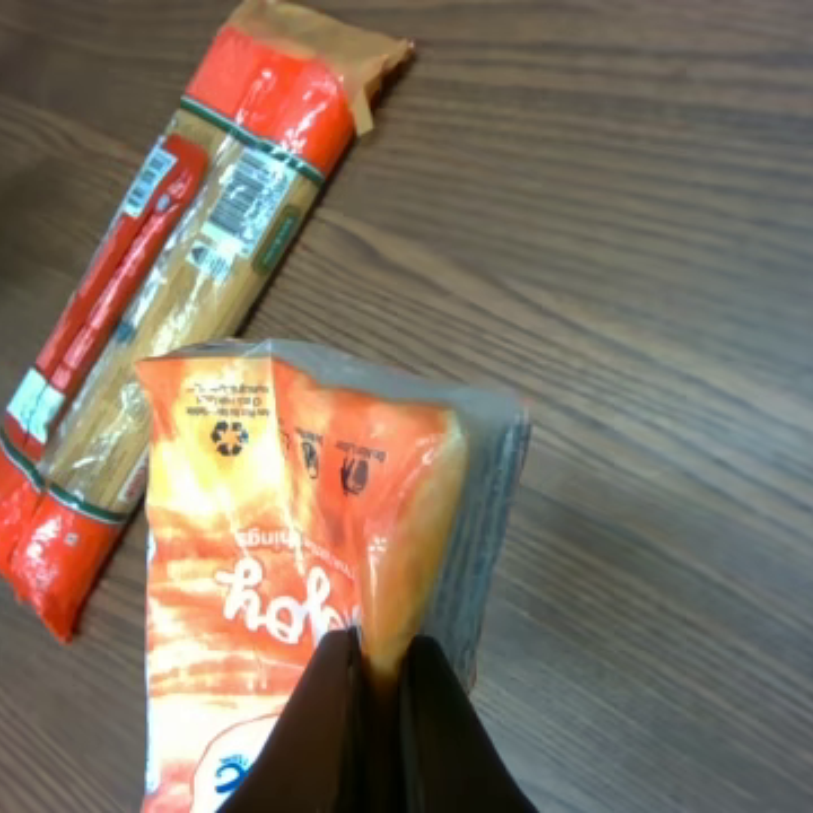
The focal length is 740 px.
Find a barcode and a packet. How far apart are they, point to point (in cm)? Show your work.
Barcode: at (258, 179), depth ≈ 31.7 cm
Packet: at (269, 116), depth ≈ 31.7 cm
Offset in the image plane ≈ 2.8 cm
Depth offset = 31.7 − 31.7 = 0.0 cm
Total distance = √(offset in the image plane² + depth offset²) = √(2.8² + 0.0²) = 2.8 cm
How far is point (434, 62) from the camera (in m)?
0.327
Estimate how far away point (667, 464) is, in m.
0.266
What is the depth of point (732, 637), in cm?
25.0
